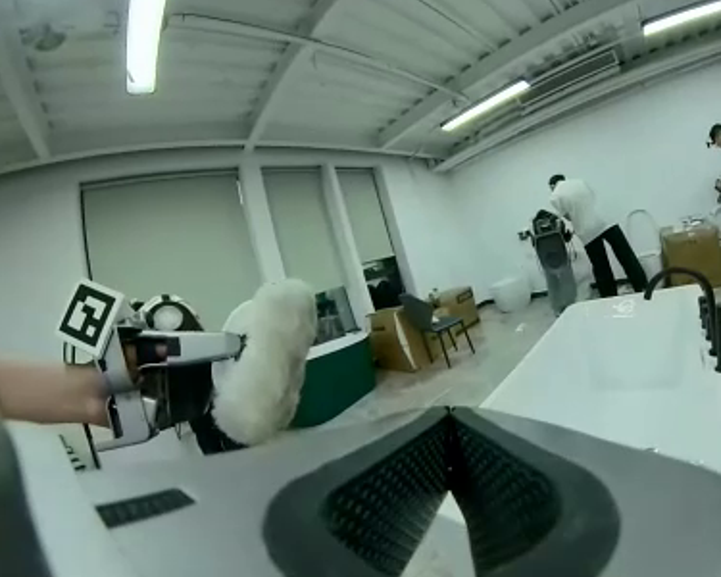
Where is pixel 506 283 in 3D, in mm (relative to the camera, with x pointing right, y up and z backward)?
(1992, 43, -3671)

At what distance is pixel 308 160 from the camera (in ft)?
11.089

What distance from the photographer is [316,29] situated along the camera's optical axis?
5.118 ft

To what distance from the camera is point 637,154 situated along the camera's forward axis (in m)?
2.196

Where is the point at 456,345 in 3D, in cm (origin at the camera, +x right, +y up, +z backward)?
(106.5, -66.7, -318.5)

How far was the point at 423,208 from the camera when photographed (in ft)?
13.818

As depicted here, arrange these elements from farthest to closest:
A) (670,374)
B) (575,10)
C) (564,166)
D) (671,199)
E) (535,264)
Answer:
(535,264)
(564,166)
(671,199)
(575,10)
(670,374)

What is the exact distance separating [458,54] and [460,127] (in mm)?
1591

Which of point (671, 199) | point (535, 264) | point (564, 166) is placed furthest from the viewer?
point (535, 264)

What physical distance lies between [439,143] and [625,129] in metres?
2.720

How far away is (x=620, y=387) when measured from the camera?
107.5 centimetres

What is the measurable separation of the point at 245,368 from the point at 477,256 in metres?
4.681

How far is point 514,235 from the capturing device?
3872 mm

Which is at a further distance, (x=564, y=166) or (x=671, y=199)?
(x=564, y=166)

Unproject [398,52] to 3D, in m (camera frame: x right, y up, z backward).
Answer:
(0.202, 2.050, -2.110)

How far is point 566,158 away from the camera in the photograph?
116.45 inches

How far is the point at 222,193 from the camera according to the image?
3006mm

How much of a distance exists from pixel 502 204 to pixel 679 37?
3.366 metres

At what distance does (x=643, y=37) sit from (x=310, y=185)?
171.36 inches

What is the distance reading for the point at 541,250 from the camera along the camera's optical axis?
2531 mm

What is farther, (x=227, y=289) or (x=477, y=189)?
(x=477, y=189)

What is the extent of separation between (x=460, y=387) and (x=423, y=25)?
2.968m

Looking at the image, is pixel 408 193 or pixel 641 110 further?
pixel 408 193
